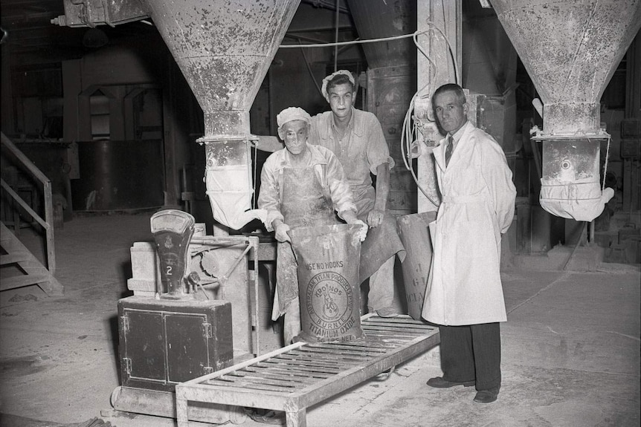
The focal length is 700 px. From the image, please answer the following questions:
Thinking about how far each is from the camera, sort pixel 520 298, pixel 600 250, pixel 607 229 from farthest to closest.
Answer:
pixel 607 229 → pixel 600 250 → pixel 520 298

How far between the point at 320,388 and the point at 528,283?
17.0ft

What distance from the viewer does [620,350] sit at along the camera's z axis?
534cm

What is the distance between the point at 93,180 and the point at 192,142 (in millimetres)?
2546

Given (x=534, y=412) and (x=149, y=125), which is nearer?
(x=534, y=412)

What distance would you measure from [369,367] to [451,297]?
0.78 metres

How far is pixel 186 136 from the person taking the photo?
15602 mm

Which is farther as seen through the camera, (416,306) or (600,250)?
(600,250)

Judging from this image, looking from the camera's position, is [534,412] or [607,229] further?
[607,229]

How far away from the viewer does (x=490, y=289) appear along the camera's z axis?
4.09 metres

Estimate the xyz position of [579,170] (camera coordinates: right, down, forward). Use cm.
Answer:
(162, -27, 436)

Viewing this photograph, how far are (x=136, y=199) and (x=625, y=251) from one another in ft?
33.3

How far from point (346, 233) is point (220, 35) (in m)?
1.53

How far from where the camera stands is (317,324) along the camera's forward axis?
4203 millimetres

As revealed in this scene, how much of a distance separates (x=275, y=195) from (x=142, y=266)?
1.27 metres

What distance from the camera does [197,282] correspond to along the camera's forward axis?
4.00 m

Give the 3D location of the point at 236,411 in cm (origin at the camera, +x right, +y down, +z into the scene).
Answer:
(-50, 117, 413)

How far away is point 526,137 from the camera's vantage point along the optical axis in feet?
33.6

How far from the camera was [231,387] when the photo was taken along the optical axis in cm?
338

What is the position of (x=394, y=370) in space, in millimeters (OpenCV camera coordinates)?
(530, 1124, 5000)

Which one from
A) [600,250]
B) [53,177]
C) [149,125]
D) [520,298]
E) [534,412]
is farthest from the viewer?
[149,125]

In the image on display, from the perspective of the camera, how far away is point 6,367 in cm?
534

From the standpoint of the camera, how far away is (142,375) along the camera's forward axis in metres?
4.15
